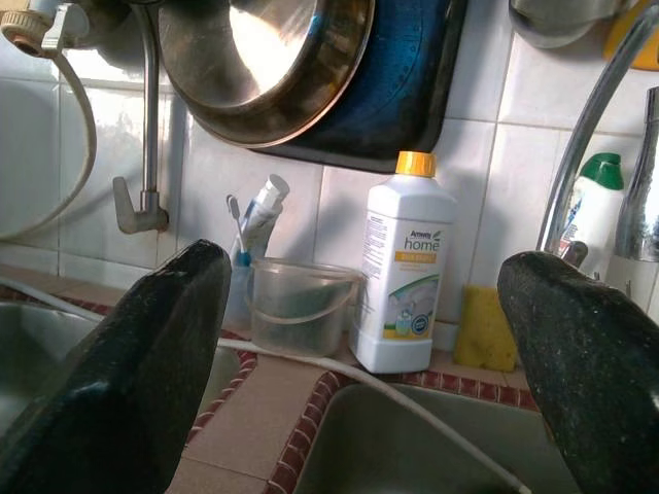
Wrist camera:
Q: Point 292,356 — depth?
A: 423 millimeters
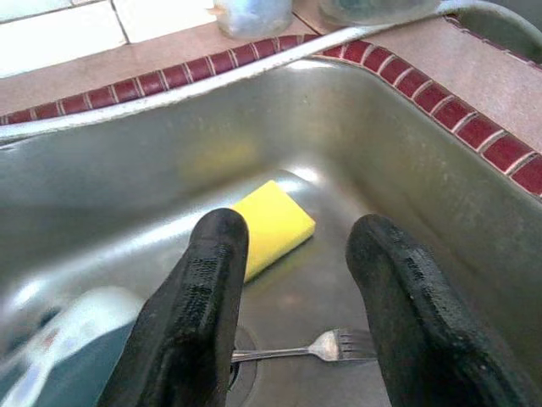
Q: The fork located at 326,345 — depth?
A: 273 millimeters
